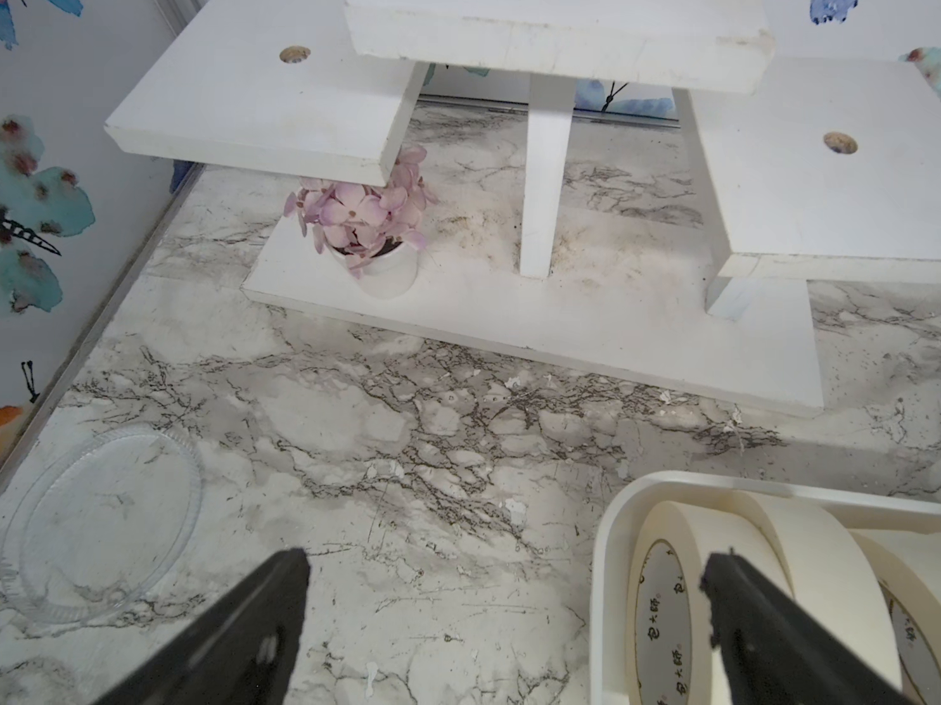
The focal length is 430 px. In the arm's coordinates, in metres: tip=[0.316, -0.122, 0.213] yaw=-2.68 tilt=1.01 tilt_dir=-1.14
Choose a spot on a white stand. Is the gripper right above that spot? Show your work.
White stand: at (551, 91)
Spot straight below the gripper: (487, 593)
Error right in the image ~ 0.027 m
Error up in the image ~ 0.214 m
Image right, in the arm's axes = (cos(yaw), sin(yaw)) = (cos(-2.68), sin(-2.68)) = (-0.895, -0.445)
Image up, in the arm's axes = (-sin(yaw), cos(yaw)) = (0.445, -0.895)
Move = error right * image right + error up * image up = 0.027 * (-0.895, -0.445) + 0.214 * (0.445, -0.895) = (0.071, -0.204) m
New position = tip + move = (0.316, -0.122) + (0.071, -0.204) = (0.387, -0.326) m
Distance to move = sqrt(0.071**2 + (-0.204)**2) = 0.216 m
Lined up (within 0.02 m)? 0.216 >= 0.02, so no
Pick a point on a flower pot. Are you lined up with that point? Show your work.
Flower pot: at (386, 279)
Spot straight below the gripper: (487, 593)
Error right in the image ~ -0.080 m
Error up in the image ~ 0.190 m
Image right, in the arm's axes = (cos(yaw), sin(yaw)) = (cos(-2.68), sin(-2.68)) = (-0.895, -0.445)
Image up, in the arm's axes = (-sin(yaw), cos(yaw)) = (0.445, -0.895)
Move = error right * image right + error up * image up = -0.080 * (-0.895, -0.445) + 0.190 * (0.445, -0.895) = (0.156, -0.134) m
New position = tip + move = (0.316, -0.122) + (0.156, -0.134) = (0.472, -0.256) m
Distance to move = sqrt(0.156**2 + (-0.134)**2) = 0.206 m
Lined up (within 0.02 m)? 0.206 >= 0.02, so no
